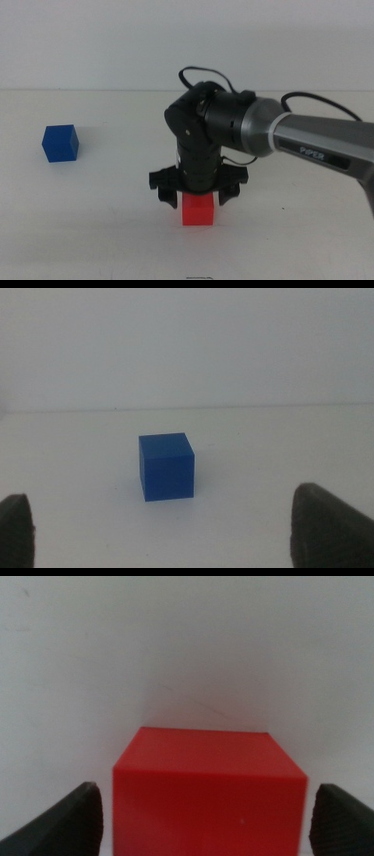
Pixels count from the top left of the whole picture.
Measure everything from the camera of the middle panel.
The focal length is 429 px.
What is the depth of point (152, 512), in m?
0.438
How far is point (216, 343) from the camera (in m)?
0.624
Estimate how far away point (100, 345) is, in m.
0.623
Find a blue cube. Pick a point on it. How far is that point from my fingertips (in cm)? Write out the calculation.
Where the fingertips would meet: at (165, 522), depth: about 11.9 cm
Blue cube: at (166, 467), depth: about 44.0 cm
Ahead = object depth - fingertip depth = 44.0 - 11.9 = 32.1 cm
Right of the fingertips: about 1.2 cm
Down from the fingertips: about 2.7 cm
Straight-line distance = sqrt(ahead^2 + right^2 + down^2) = sqrt(32.1^2 + 1.2^2 + 2.7^2) = 32.2 cm
